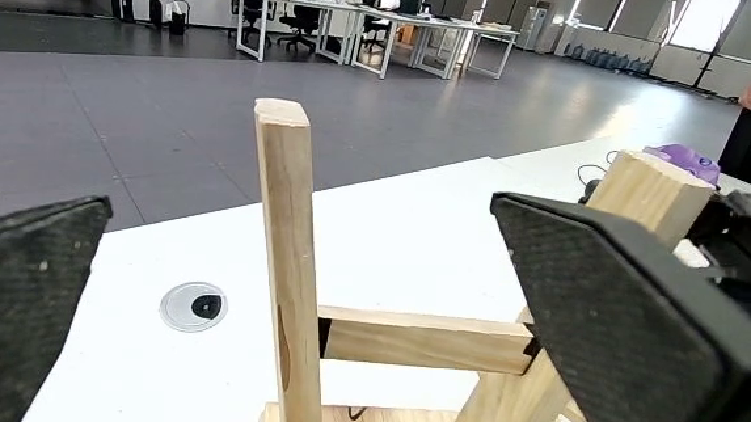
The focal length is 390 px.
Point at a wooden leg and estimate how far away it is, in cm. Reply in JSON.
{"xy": [283, 131], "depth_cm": 10.8}
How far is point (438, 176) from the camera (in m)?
0.75
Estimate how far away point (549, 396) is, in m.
0.19
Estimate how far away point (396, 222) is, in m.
0.57
